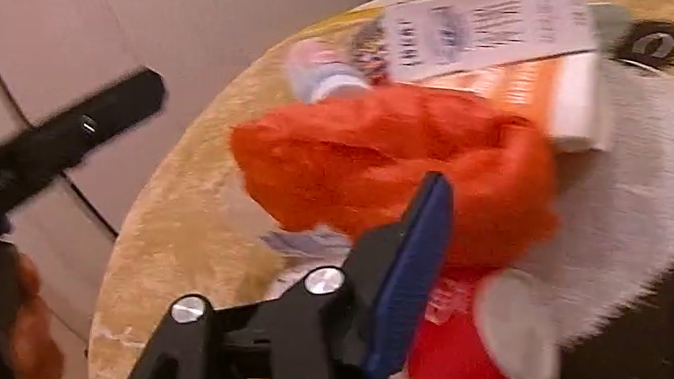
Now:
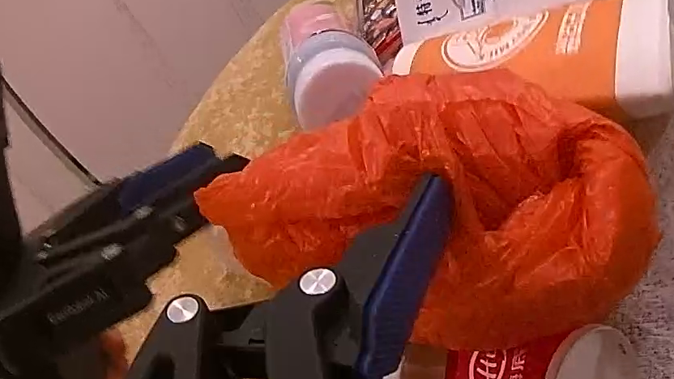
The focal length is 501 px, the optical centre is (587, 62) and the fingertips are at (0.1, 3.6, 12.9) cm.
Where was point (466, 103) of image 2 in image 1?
[436, 95]
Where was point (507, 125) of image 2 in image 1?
[460, 110]
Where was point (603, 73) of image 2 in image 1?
[542, 117]
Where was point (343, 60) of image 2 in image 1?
[349, 83]
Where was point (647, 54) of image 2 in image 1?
[577, 104]
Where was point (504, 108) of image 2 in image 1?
[461, 102]
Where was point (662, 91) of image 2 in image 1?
[585, 133]
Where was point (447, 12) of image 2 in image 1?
[427, 58]
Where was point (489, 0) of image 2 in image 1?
[460, 52]
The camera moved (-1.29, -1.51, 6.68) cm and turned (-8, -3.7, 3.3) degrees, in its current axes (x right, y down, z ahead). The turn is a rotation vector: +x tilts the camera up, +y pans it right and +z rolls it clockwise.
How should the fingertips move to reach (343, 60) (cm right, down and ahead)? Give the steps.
Match in image 1: (349, 83)
Lens distortion: too large to triangulate
Depth ≈ 17.7 cm
Right of the camera ≈ -9.5 cm
Down from the camera ≈ -0.1 cm
From the fingertips = (right, down, depth) - fingertips = (-9.5, -0.1, 17.7) - (0.1, 3.6, 12.9) = (-9.6, -3.7, 4.8) cm
If I closed now, would that point be between the fingertips? no
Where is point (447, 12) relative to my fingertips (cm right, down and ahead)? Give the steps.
Match in image 1: (427, 58)
Lens distortion: too large to triangulate
Depth ≈ 23.5 cm
Right of the camera ≈ -6.8 cm
Down from the camera ≈ -2.4 cm
From the fingertips = (right, down, depth) - fingertips = (-6.8, -2.4, 23.5) - (0.1, 3.6, 12.9) = (-6.9, -6.0, 10.6) cm
If I closed now, would that point be between the fingertips? no
